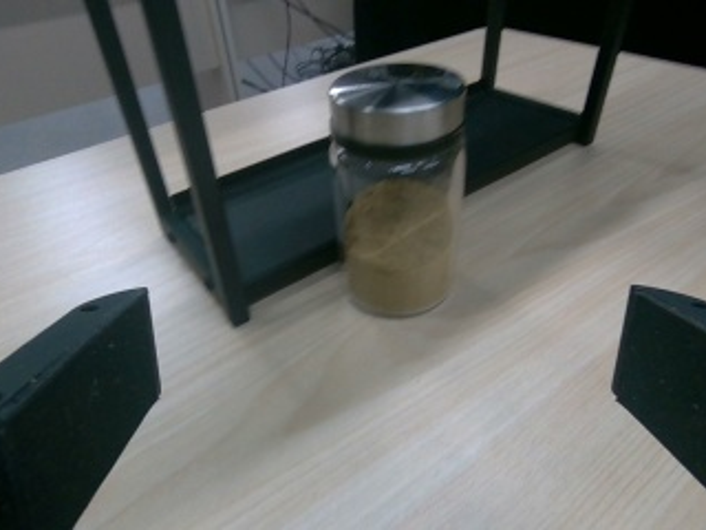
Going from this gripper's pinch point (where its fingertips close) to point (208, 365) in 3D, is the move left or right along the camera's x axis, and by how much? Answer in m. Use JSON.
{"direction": "left", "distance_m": 0.090}

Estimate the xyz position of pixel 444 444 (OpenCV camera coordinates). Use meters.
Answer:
(0.043, 0.085, 0.227)

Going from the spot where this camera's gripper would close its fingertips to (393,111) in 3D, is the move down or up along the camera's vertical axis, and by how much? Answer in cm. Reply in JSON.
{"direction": "up", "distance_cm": 7.6}

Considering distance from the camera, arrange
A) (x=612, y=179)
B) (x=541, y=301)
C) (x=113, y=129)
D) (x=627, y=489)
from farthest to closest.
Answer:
(x=113, y=129)
(x=612, y=179)
(x=541, y=301)
(x=627, y=489)

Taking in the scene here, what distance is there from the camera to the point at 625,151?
433 mm

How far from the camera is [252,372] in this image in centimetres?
26.7

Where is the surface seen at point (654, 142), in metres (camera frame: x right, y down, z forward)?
(0.276, -0.112, 0.441)

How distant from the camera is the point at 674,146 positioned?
1.421ft

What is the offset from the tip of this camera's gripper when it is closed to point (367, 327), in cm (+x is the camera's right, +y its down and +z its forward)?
(0.1, 3.0, 17.5)

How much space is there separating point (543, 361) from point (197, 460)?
0.185 meters

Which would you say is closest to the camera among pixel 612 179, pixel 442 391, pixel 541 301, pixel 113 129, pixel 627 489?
pixel 627 489

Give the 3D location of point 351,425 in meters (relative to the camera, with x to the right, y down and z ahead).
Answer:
(-0.001, 0.080, 0.238)

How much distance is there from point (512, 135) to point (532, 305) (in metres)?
0.213

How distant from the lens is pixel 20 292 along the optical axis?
333 mm

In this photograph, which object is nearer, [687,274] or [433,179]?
[433,179]

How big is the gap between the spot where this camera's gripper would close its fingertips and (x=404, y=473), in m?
0.135

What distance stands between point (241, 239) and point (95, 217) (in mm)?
149

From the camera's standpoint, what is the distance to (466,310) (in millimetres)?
294

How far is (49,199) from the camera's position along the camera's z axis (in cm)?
43.2

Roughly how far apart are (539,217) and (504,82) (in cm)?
29.2

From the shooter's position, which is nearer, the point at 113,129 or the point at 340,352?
the point at 340,352

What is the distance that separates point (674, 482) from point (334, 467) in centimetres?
14.7

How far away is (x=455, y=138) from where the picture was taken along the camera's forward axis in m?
0.236

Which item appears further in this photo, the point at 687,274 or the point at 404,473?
the point at 687,274

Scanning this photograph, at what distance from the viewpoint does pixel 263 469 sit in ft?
0.729

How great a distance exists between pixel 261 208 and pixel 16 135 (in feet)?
4.347

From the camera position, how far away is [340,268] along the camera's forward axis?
33.2cm
